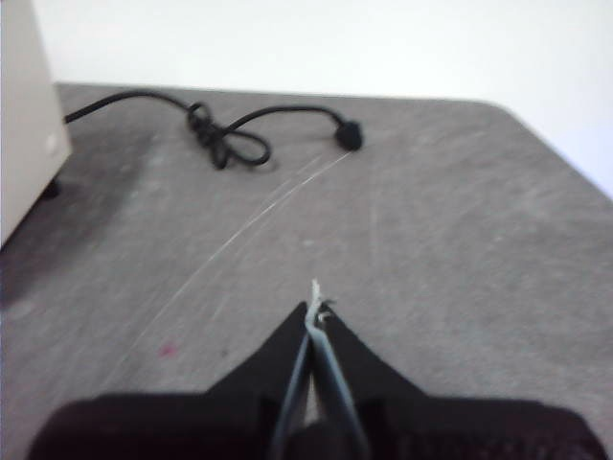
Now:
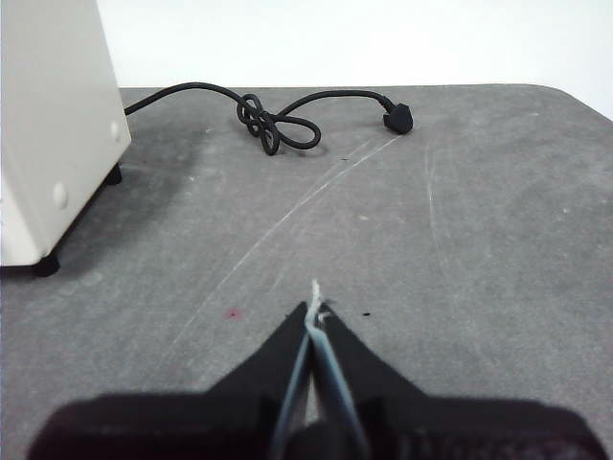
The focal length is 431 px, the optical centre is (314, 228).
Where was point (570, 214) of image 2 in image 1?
[501, 243]
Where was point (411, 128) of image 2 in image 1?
[361, 146]
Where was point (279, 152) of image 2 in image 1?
[227, 167]
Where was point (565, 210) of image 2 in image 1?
[497, 239]
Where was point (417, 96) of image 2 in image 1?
[369, 109]
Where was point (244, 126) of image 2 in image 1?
[193, 135]
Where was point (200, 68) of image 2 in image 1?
[150, 67]
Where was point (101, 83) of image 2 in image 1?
[35, 97]
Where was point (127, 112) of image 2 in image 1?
[68, 120]
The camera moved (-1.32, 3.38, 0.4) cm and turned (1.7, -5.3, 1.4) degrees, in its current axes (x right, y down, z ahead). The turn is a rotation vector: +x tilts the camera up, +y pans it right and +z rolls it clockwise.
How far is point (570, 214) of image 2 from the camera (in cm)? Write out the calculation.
Same point in image 1: (501, 243)
Lens distortion: small
Without the rotation = (501, 243) rotated by (-1.7, 5.3, -1.4) degrees = (551, 252)
Parallax in y = 252 - 214 = 38 px
Pixels from centre = 252 - 228 = 24 px
Depth = (focal length × move down - pixels from centre × move ahead) / parallax = (431 × 3.38 - 24 × 0.4) / 38 = (1456.78 - 9.6) / 38 = 1447.18 / 38 = 38.1 cm
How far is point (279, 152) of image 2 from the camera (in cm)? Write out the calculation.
Same point in image 1: (227, 167)
Lens distortion: small
Without the rotation = (227, 167) rotated by (-1.7, 5.3, -1.4) degrees = (267, 182)
Parallax in y = 182 - 152 = 30 px
Pixels from centre = 182 - 228 = -46 px
Depth = (focal length × move down - pixels from centre × move ahead) / parallax = (431 × 3.38 - (-46) × 0.4) / 30 = (1456.78 - (-18.4)) / 30 = 1475.18 / 30 = 49.2 cm
